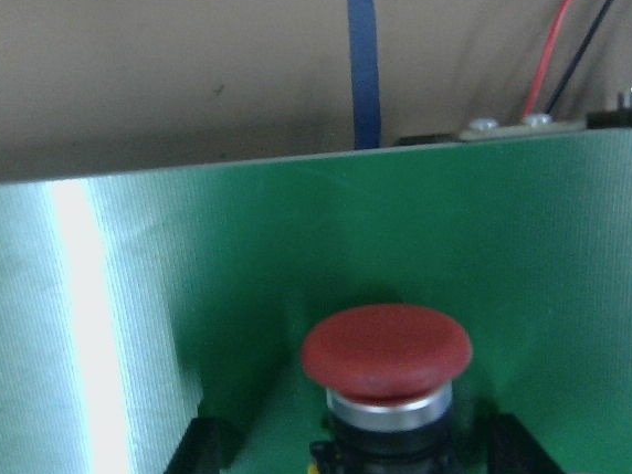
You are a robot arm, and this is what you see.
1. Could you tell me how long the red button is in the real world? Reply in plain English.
I'd put the red button at 1.6 in.
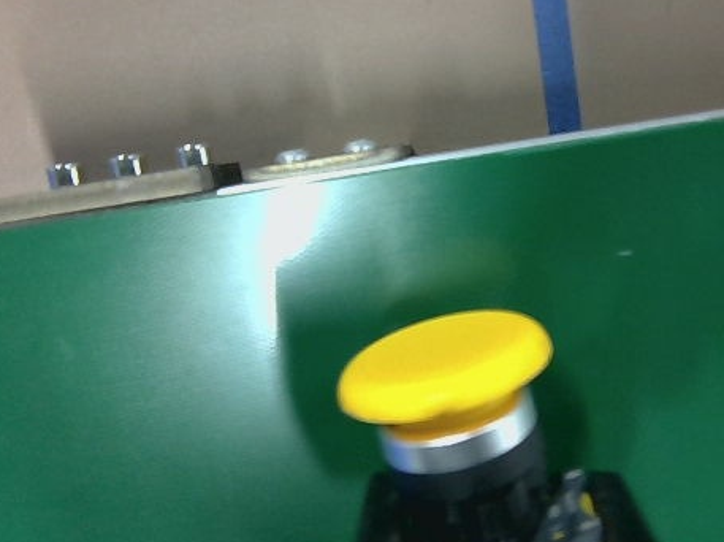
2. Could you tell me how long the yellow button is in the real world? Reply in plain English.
I'd put the yellow button at 1.7 in.
